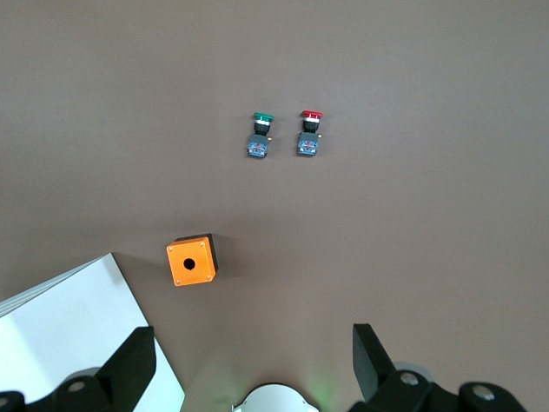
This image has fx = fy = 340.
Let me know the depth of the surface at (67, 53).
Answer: Approximately 62.2 cm.
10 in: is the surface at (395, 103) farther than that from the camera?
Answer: yep
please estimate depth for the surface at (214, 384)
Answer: It's roughly 72.4 cm from the lens.
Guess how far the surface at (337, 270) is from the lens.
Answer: That's 67.4 cm.
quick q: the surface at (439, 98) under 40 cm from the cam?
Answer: nope
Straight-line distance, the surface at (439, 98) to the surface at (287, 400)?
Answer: I'd say 66.2 cm.
